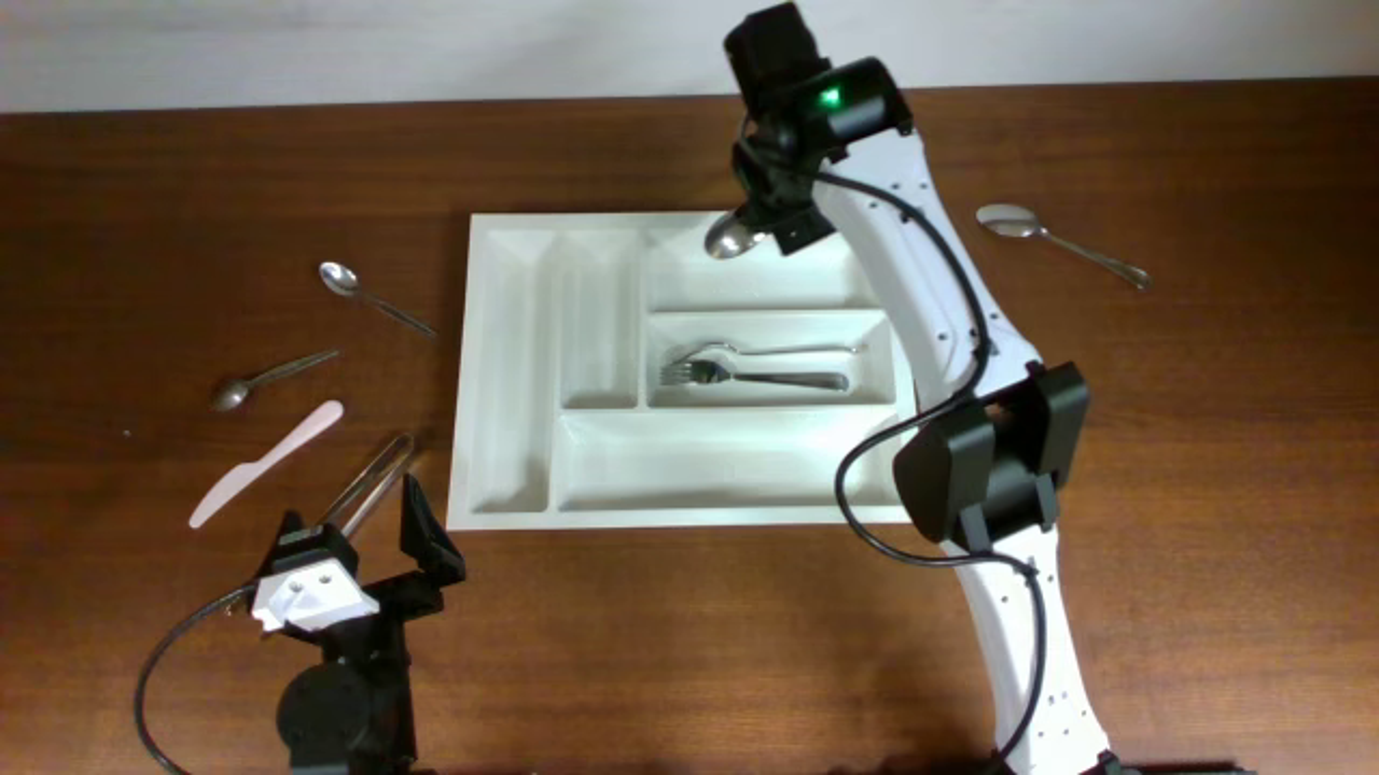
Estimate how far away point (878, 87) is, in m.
0.622
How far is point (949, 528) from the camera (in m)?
0.606
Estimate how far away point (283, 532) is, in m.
0.742
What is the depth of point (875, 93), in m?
0.621
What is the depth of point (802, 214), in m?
0.793
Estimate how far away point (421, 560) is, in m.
0.712
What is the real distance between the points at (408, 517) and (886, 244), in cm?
39.0
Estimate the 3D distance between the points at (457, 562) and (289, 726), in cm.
17.9
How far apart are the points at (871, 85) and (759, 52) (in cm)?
10.0
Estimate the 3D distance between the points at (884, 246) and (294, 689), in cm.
44.7
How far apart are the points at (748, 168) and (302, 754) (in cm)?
53.0
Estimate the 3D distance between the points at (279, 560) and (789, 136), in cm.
47.6
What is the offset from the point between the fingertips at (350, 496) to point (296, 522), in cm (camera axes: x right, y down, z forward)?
-4.3, 2.0, 0.3
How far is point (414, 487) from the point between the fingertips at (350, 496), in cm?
5.4
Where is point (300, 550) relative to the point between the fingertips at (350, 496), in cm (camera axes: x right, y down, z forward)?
-3.7, 4.1, -0.2
